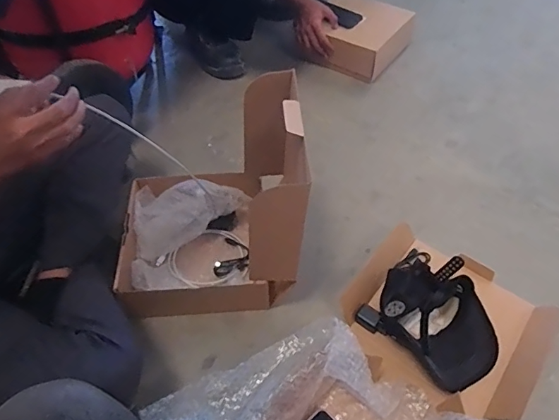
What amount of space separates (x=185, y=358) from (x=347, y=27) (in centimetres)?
98.3

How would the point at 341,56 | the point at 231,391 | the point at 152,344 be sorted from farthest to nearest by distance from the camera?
1. the point at 341,56
2. the point at 152,344
3. the point at 231,391

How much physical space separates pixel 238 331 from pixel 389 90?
2.578 feet

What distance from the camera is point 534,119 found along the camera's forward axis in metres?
1.145

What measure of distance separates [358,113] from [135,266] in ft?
2.234

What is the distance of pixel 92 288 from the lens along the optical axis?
752 millimetres

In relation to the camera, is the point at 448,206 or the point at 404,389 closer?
the point at 404,389

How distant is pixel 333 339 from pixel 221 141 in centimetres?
63.3

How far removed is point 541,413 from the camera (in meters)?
0.713

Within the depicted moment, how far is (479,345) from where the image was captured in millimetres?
745

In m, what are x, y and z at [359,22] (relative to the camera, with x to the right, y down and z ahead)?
(0.228, -0.531, 1.271)

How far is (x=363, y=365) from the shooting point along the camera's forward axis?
25.88 inches

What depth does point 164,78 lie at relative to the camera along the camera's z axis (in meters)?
1.295

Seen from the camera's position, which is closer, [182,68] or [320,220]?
[320,220]

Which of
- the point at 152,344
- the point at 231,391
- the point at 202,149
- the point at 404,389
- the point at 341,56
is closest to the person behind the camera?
the point at 231,391

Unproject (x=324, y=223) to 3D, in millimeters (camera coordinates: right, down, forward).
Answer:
(96, 28, 952)

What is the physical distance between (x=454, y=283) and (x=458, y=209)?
0.260 meters

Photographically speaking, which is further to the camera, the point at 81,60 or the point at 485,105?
the point at 485,105

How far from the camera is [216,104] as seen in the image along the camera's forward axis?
1.219 metres

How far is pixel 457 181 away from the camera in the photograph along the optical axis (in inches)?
40.58

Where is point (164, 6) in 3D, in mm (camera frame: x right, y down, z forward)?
(-326, -574, 1273)

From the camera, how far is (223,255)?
89.9cm

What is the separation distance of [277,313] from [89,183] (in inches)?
17.18
